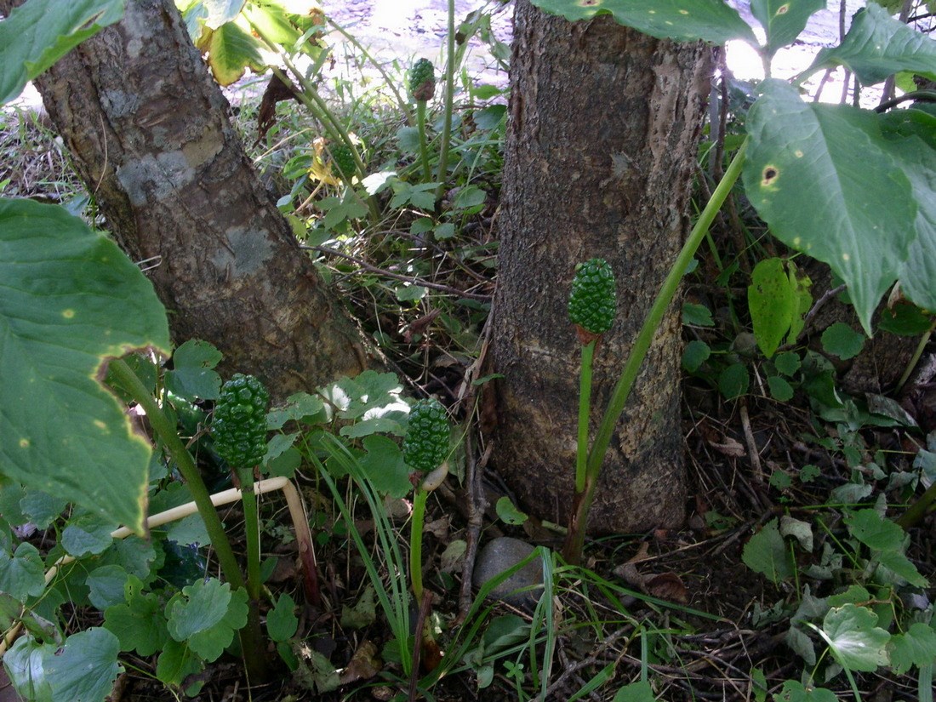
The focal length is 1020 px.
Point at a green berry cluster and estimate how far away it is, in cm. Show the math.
Position in the image: (242, 421)
Opposite edges: (239, 467), (242, 373)
Size in pixels = sqrt((242 - 239)^2 + (467 - 373)^2) = 94 px
True size ≈ 5.5 cm
Distance from the camera = focal length * true size / size in pixels = 1020 * 5.5 / 94 = 59.7 cm
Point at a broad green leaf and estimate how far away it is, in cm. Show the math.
Position in the image: (831, 190)
Opposite edges: (761, 83), (891, 283)
Size in pixels = sqrt((891 - 761)^2 + (283 - 83)^2) = 239 px
True size ≈ 11.8 cm
Distance from the camera = focal length * true size / size in pixels = 1020 * 11.8 / 239 = 50.4 cm
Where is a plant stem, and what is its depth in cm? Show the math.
Position in the image: (642, 352)
Opposite edges: (567, 558), (746, 139)
Size in pixels = sqrt((746 - 567)^2 + (558 - 139)^2) = 456 px
True size ≈ 30.0 cm
Distance from the camera = focal length * true size / size in pixels = 1020 * 30.0 / 456 = 67.1 cm
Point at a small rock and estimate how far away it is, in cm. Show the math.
Position in the image: (505, 561)
Opposite edges: (487, 544), (536, 601)
Size in pixels = sqrt((536 - 487)^2 + (601 - 544)^2) = 75 px
True size ≈ 5.8 cm
Distance from the camera = focal length * true size / size in pixels = 1020 * 5.8 / 75 = 78.9 cm
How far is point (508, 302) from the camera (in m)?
0.810
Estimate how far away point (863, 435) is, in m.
0.920
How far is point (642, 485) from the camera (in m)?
0.830
